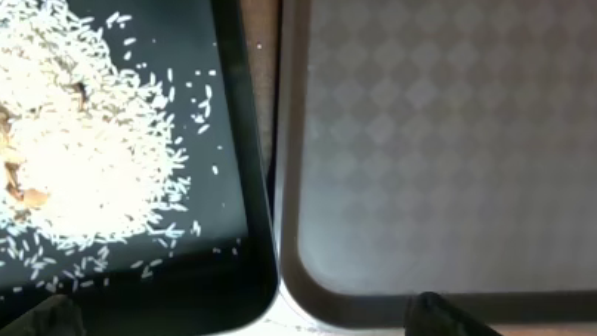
How far away does pixel <463, 153> sit from the point where this was shot (centimeters)? Just the number. 25
Depth estimate for pixel <593, 219>, please. I need it in centimeters. Just the number. 28
Pixel <463, 153> to pixel <523, 126>, how far (centimeters)? Just the number. 3
Depth reading at pixel <166, 31> (centimeters)? Just the number. 20
Which one is deeper in the image, pixel <22, 128> or pixel <588, 265>? pixel <588, 265>
